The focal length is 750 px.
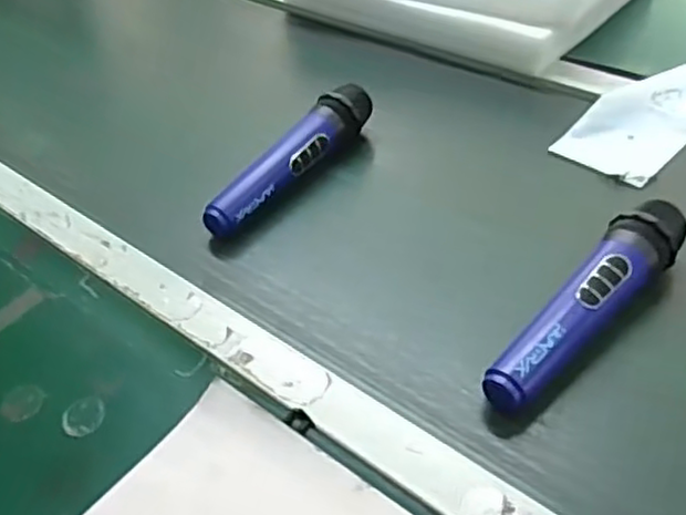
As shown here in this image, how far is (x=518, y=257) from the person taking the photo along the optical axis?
60.1cm

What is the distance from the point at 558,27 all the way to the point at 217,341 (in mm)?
466

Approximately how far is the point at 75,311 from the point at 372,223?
0.253 meters

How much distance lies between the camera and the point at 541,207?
63.8 cm

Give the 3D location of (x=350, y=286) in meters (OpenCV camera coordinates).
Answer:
(0.005, 0.022, 0.592)

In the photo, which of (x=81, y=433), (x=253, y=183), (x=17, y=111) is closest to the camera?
(x=81, y=433)

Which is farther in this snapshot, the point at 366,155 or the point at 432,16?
the point at 432,16

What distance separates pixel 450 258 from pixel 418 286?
4.2 centimetres

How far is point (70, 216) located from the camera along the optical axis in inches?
25.74

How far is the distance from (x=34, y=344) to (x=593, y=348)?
15.50 inches

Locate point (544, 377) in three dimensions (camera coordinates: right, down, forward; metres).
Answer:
(0.126, 0.074, 0.480)

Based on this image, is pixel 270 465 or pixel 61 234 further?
pixel 61 234

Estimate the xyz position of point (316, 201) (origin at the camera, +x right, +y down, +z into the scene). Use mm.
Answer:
(-23, -51, 674)

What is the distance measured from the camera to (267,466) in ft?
1.510

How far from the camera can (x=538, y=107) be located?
2.475ft

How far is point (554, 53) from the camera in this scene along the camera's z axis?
761 millimetres

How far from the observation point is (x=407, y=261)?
0.611 metres

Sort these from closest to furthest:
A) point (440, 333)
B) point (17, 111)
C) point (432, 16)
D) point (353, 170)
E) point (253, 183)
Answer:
point (440, 333) < point (253, 183) < point (353, 170) < point (432, 16) < point (17, 111)

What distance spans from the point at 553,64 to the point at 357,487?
50.4 centimetres

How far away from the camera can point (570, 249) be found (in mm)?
596

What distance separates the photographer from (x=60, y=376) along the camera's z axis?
1.714 ft

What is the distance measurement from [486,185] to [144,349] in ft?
1.077

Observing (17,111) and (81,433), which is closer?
(81,433)
